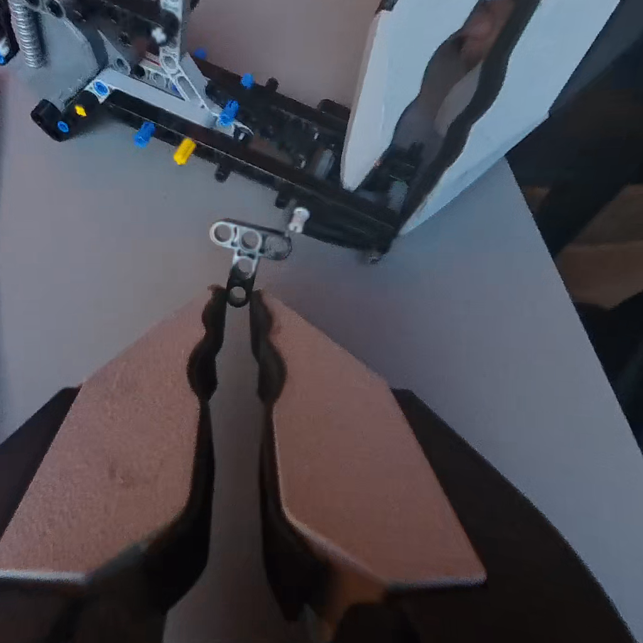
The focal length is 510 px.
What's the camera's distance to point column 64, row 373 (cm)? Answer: About 15.8 cm
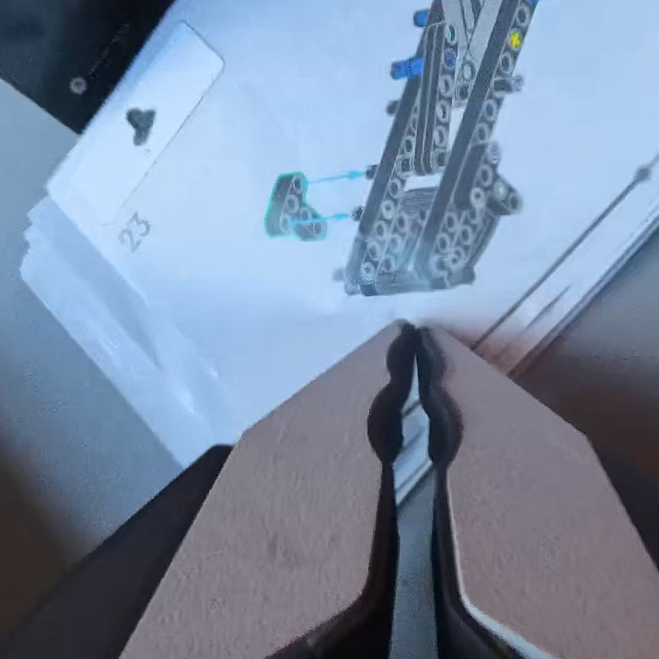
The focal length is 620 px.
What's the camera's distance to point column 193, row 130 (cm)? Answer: About 17.9 cm
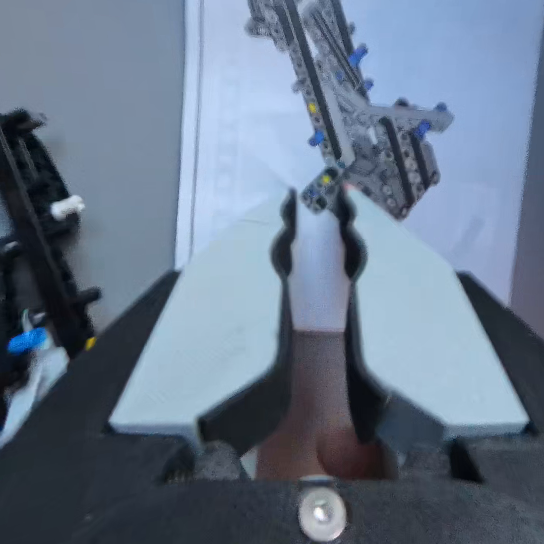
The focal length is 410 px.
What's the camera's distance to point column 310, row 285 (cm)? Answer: About 15.7 cm
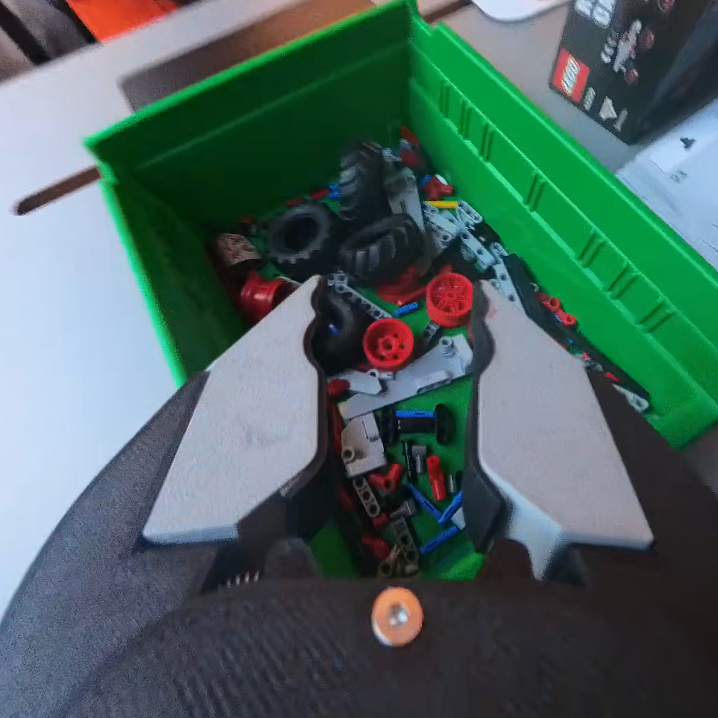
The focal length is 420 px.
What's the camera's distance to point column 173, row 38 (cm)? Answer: About 41.5 cm
